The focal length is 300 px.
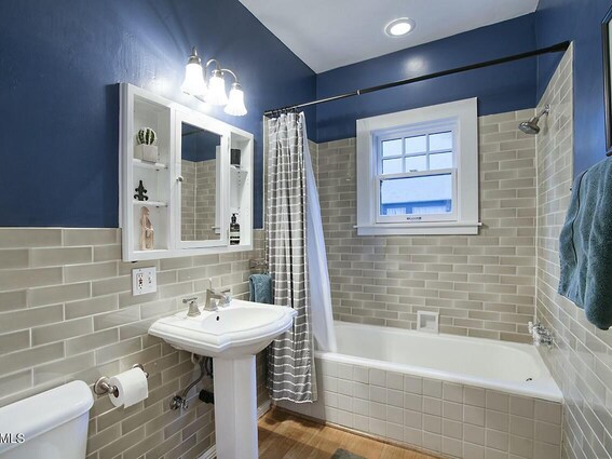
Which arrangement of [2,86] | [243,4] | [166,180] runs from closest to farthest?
[2,86], [166,180], [243,4]

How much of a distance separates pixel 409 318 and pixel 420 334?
0.50 feet

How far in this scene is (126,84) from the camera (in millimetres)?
1312

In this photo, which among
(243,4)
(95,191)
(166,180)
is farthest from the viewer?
(243,4)

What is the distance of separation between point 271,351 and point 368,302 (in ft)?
3.47

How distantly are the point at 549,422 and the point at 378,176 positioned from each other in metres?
1.99

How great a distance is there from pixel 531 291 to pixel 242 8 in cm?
294

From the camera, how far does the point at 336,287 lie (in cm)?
295

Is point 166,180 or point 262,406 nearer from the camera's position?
point 166,180

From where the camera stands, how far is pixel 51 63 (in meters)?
1.09

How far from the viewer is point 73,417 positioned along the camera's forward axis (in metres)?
0.98

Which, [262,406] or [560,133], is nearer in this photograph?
[560,133]

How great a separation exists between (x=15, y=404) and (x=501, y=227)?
2903 mm

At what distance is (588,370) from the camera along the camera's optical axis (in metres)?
1.26

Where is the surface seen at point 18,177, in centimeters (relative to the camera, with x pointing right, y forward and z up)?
(-100, 101, 18)

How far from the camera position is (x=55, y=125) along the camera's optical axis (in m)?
1.10

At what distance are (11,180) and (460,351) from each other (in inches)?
113

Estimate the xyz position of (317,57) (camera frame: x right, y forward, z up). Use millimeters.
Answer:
(104, 2776, 1576)

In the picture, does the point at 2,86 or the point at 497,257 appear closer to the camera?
the point at 2,86

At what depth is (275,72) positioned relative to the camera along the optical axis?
96.1 inches

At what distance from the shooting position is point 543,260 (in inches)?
82.2

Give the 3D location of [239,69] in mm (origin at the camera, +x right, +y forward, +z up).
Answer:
(-469, 2079, 1111)

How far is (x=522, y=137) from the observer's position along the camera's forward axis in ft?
7.62
